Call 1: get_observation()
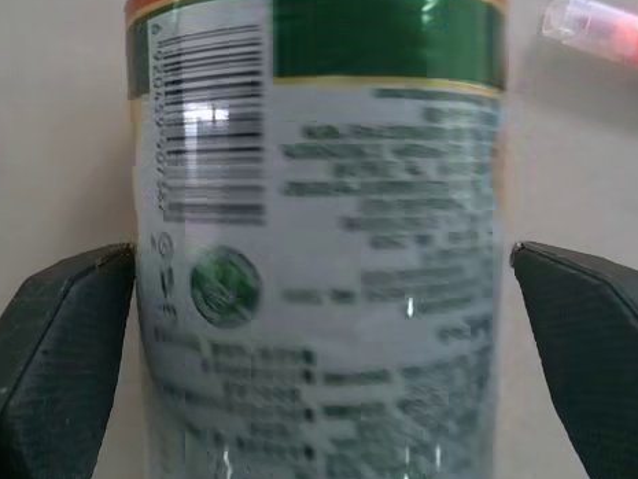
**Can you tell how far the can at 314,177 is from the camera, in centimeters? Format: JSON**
{"estimate_cm": 6.8}

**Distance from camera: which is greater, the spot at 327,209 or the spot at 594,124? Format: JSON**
{"estimate": "spot at 594,124"}

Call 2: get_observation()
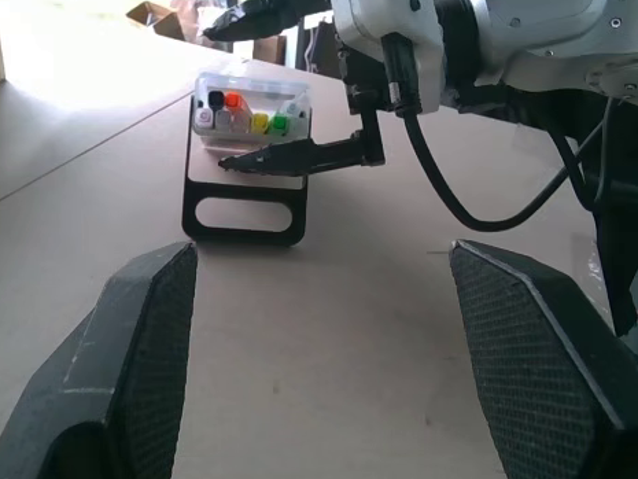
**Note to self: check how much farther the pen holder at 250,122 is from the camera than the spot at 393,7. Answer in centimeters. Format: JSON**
{"estimate_cm": 10.0}

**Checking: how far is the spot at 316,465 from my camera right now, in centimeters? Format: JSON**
{"estimate_cm": 21.4}

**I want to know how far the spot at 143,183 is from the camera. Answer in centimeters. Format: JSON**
{"estimate_cm": 37.1}

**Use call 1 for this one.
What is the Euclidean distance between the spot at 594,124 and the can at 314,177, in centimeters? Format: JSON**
{"estimate_cm": 9.4}

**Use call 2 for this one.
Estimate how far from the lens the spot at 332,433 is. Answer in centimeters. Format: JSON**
{"estimate_cm": 22.9}

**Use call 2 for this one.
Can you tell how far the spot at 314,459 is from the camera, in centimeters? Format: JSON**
{"estimate_cm": 21.7}

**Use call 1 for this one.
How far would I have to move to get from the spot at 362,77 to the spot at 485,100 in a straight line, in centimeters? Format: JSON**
{"estimate_cm": 1.9}

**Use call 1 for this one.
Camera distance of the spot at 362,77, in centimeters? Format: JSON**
{"estimate_cm": 6.8}

